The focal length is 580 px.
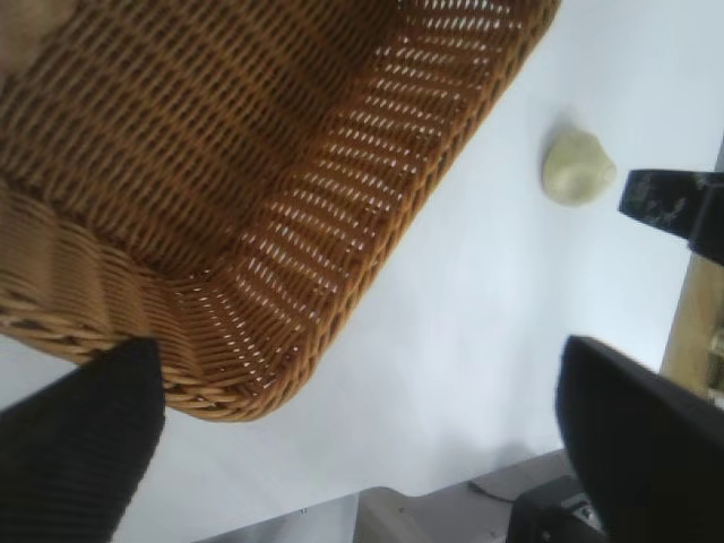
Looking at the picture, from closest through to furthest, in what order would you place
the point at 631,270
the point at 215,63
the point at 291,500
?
the point at 215,63
the point at 291,500
the point at 631,270

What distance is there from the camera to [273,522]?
40.9 cm

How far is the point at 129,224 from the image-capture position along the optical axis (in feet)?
0.911

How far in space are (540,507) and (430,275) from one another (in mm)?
254

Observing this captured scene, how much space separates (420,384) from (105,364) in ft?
1.224

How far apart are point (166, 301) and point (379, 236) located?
0.349 ft

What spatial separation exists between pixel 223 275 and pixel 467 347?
0.792ft

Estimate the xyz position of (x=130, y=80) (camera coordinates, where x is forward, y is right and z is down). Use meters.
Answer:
(0.260, -0.105, -0.077)

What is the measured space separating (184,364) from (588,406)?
17.6 cm

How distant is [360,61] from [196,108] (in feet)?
0.321

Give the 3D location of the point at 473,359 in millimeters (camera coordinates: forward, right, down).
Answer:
(487, 87, 86)

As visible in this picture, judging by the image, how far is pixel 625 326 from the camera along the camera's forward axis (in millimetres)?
617

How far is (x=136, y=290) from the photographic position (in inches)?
10.42

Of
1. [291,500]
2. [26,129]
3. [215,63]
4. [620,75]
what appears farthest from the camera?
[620,75]

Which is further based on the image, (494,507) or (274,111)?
(494,507)

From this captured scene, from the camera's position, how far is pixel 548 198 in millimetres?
483

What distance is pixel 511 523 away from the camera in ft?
1.722

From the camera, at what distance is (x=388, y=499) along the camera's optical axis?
1.541 ft

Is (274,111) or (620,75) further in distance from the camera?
(620,75)

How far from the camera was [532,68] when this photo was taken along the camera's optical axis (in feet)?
1.403

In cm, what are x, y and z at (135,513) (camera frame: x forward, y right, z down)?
(34.4, -13.7, 15.1)

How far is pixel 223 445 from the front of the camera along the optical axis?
36.5cm

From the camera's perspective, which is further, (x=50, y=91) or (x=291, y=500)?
(x=291, y=500)
